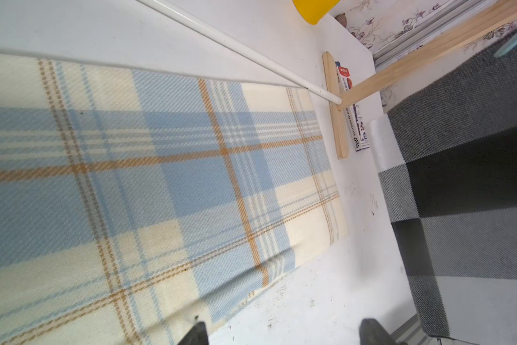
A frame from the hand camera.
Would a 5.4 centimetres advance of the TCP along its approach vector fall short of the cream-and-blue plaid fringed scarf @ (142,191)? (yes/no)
yes
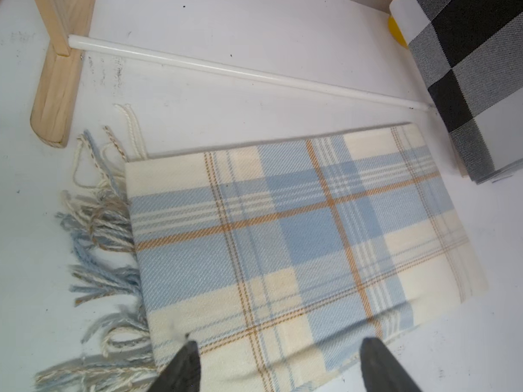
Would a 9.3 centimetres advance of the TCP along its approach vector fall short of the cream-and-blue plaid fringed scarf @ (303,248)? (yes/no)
yes
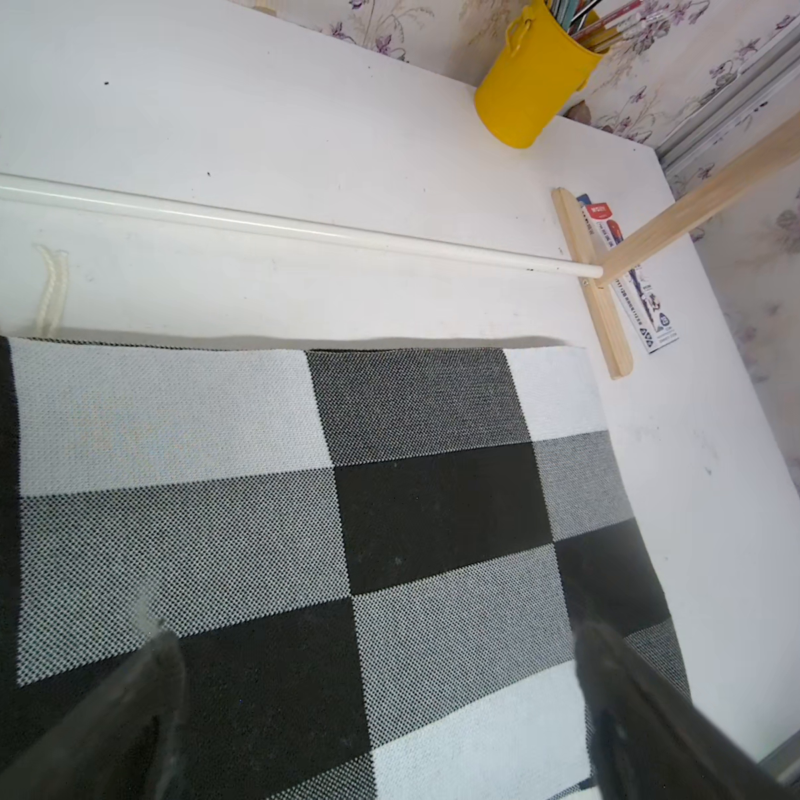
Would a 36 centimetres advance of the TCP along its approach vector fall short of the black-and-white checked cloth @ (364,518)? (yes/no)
no
